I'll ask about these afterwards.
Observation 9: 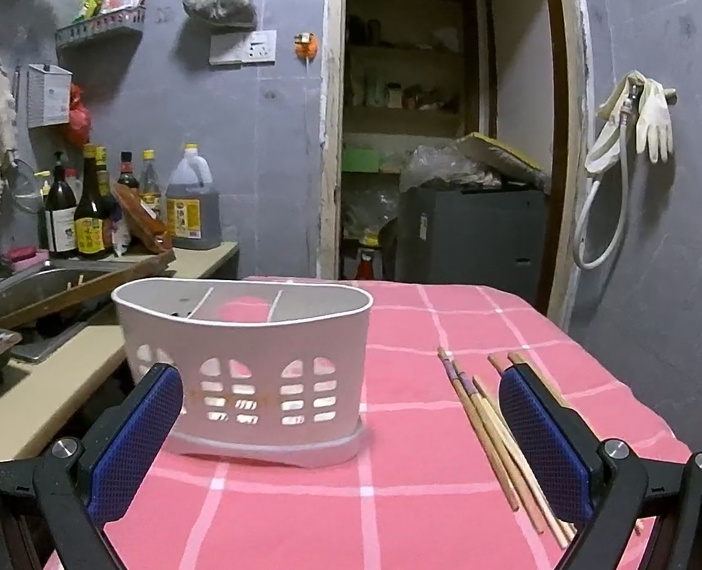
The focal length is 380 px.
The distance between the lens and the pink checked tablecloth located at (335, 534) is 7.9 inches.
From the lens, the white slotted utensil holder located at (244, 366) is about 9.0 inches away.
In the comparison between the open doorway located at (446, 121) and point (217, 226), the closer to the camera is point (217, 226).
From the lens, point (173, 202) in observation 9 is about 31.9 inches away.
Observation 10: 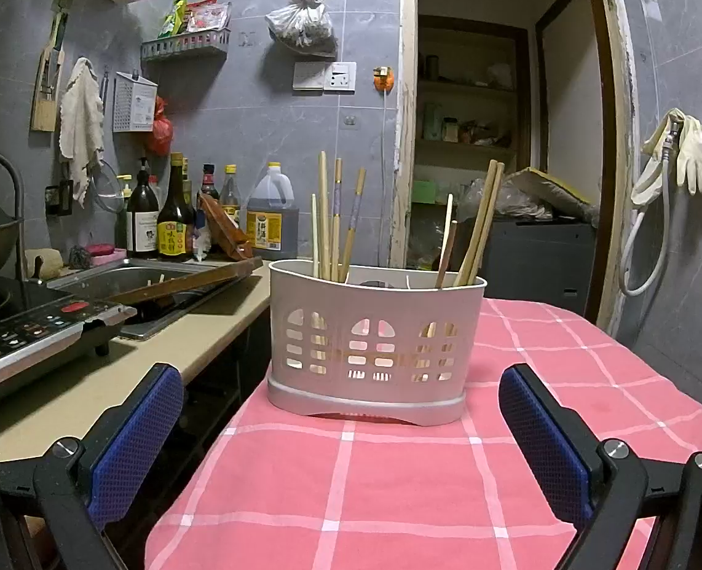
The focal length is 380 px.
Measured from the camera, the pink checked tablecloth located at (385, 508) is 8.3 inches away.
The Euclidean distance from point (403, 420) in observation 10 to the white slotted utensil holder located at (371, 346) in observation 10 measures 3.0 inches.
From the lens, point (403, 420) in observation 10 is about 12.4 inches away.
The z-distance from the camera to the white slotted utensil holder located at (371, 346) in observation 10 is 11.8 inches.
